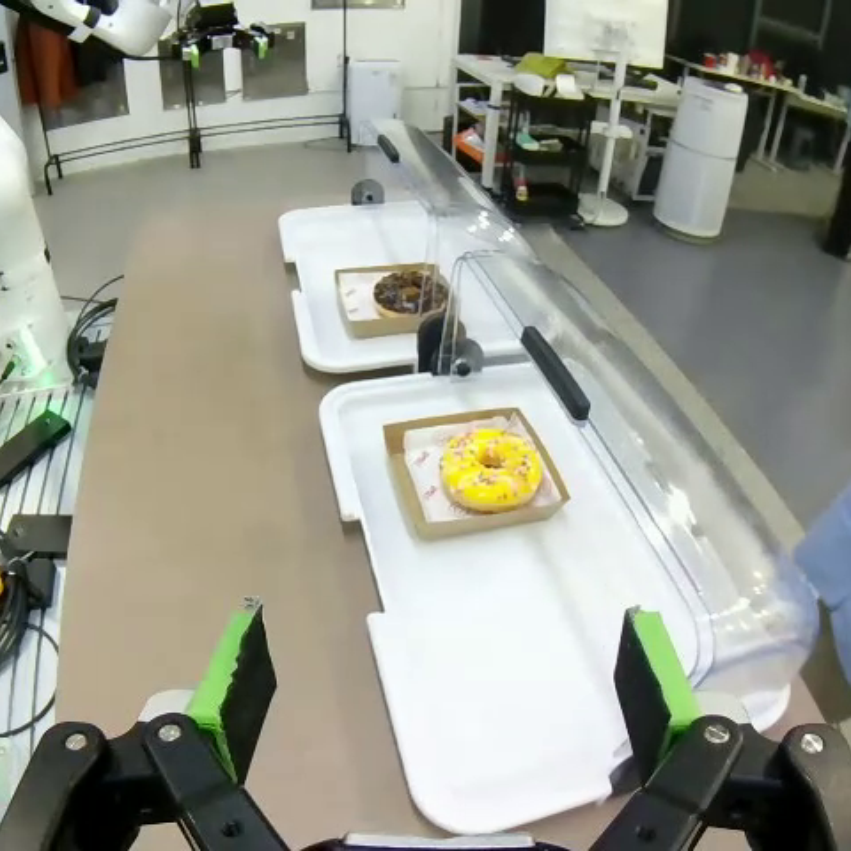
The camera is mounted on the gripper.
What's the camera depth reading for the yellow donut, in centimetres? Digits only.
57.2
Could you tell me whether the yellow donut would fit into a gap 4 cm wide? Return a boolean.
False
